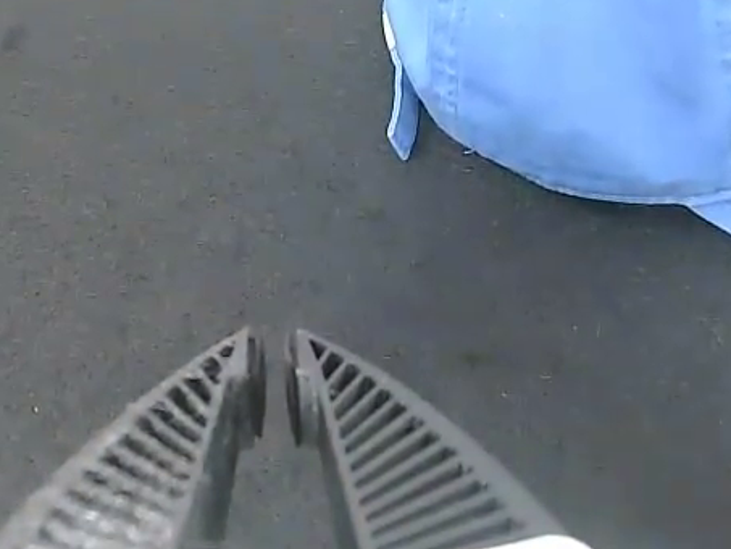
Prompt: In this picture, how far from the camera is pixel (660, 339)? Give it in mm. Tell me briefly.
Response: 239 millimeters from the camera.

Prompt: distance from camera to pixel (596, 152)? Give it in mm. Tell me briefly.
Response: Roughly 220 millimeters from the viewpoint.

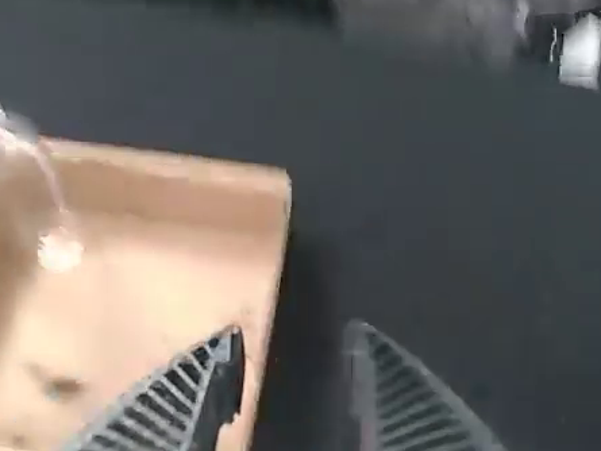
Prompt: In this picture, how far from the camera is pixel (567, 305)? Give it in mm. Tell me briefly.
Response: 325 millimeters from the camera.

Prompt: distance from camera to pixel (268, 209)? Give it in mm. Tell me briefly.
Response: Roughly 308 millimeters from the viewpoint.

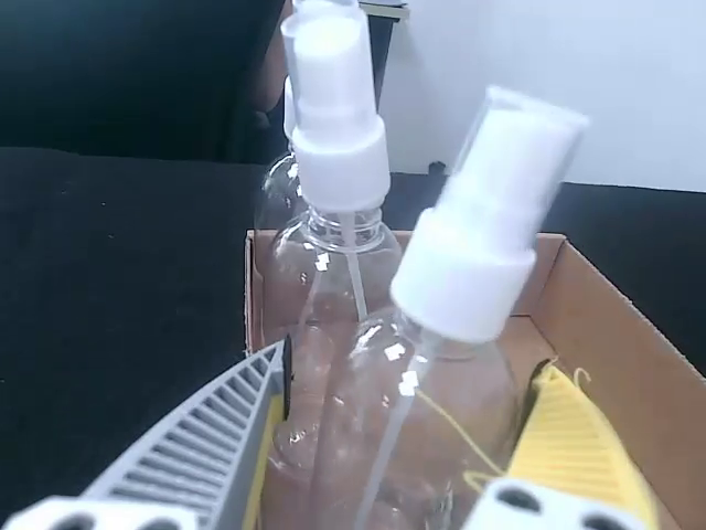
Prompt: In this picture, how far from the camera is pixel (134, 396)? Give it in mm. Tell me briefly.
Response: 211 millimeters from the camera.

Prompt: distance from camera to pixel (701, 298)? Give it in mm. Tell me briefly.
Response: Roughly 345 millimeters from the viewpoint.

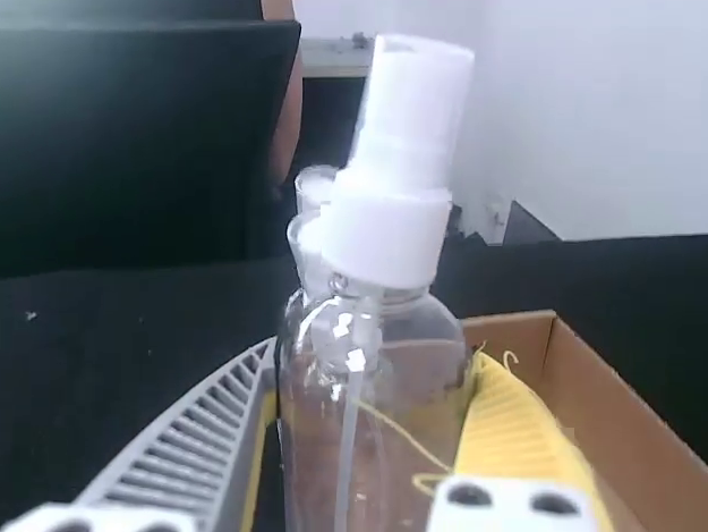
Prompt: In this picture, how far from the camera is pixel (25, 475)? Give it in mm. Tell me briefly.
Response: 249 millimeters from the camera.

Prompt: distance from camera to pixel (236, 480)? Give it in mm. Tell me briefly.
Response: Roughly 88 millimeters from the viewpoint.

